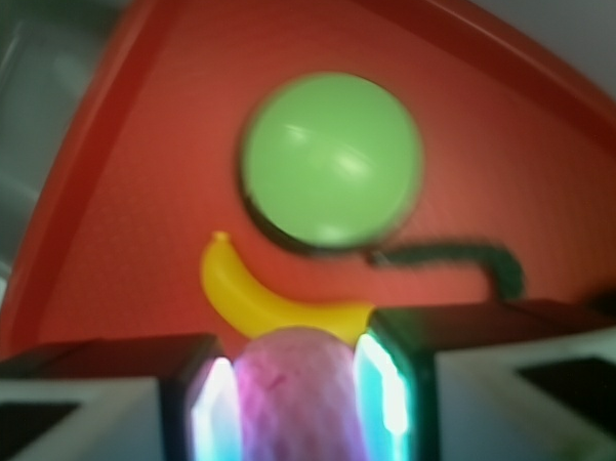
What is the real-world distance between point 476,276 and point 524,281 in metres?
0.03

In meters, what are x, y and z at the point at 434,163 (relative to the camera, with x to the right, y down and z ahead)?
(0.063, -0.034, 0.171)

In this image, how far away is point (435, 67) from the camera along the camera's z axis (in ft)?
0.56

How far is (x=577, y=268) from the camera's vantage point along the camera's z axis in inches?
6.90

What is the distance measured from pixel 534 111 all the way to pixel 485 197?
5.3 centimetres

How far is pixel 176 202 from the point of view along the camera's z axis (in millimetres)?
171

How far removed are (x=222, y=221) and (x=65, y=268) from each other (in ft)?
0.30

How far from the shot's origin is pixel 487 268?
17.3 cm

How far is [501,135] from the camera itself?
17.2cm

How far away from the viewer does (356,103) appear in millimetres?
143

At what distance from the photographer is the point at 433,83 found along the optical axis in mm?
170

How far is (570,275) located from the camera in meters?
0.17

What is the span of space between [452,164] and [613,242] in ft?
0.34

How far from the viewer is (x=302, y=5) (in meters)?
0.17

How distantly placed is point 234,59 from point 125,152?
2.89 inches

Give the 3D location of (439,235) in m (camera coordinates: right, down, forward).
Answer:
(0.066, 0.002, 0.172)

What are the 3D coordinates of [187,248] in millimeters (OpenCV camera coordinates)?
(-63, 9, 173)

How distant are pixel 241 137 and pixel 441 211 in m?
0.11
